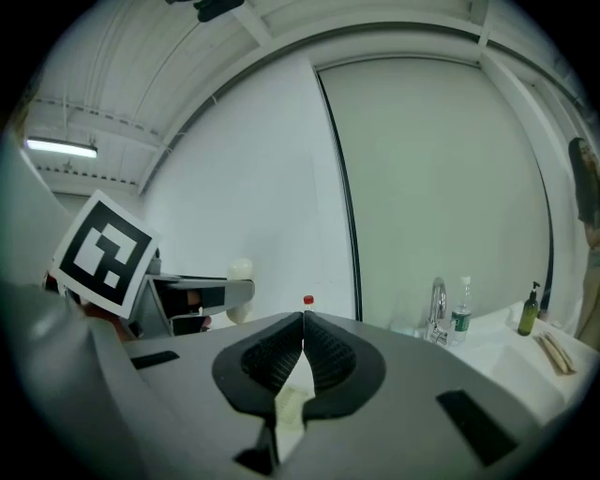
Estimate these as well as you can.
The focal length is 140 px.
Operator: Tell me how far into the scene the spot at pixel (311, 210) sits, measured from the camera. Use centimetres. Reply in plain English.
Robot: From the lens, the spot at pixel (311, 210) is about 57.7 centimeters away.
Operator: Say the depth of the spot at pixel (297, 248). Use centimetres. Reply in plain English.
Robot: The camera is separated from the spot at pixel (297, 248) by 59.7 centimeters.
Operator: Point to the red cap, then give the depth in centimetres.
Robot: (308, 301), 44.5 centimeters
